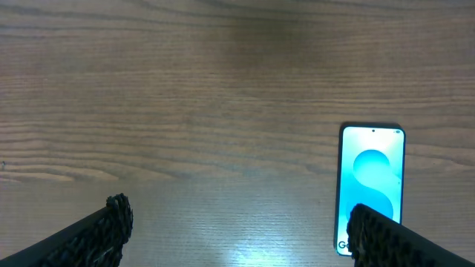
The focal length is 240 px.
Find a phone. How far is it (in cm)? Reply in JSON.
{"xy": [369, 184], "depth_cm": 28.9}
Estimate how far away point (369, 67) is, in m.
0.301
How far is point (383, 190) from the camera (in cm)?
28.7
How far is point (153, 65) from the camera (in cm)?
31.6
